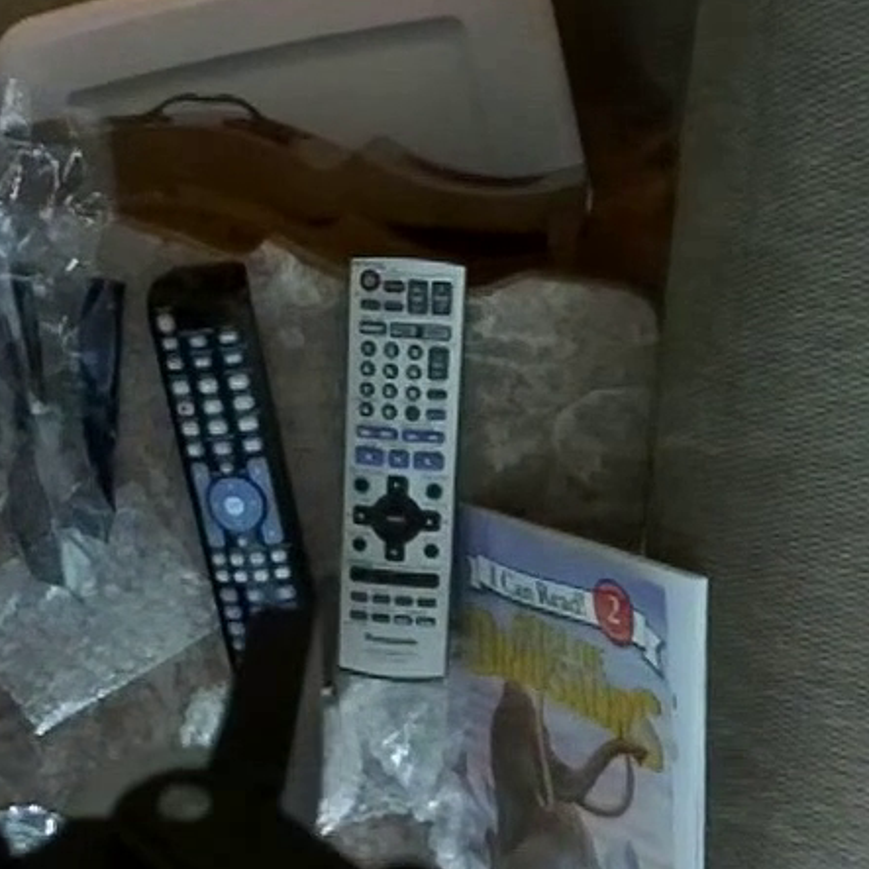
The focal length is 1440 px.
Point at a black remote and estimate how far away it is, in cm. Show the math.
Location: (203, 316)
Opposite edges: (186, 472), (283, 451)
Span in the image = √((283 - 186)² + (472 - 451)²) = 99 px
Real span ≈ 4.4 cm
Depth = focal length · real span / span in the image = 1440 · 4.4 / 99 = 64.0 cm
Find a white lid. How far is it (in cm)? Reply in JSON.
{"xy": [367, 36], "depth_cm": 99.8}
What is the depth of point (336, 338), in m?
0.64
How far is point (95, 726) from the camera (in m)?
0.73
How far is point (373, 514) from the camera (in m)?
0.65
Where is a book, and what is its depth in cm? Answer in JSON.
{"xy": [577, 624], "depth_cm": 59.6}
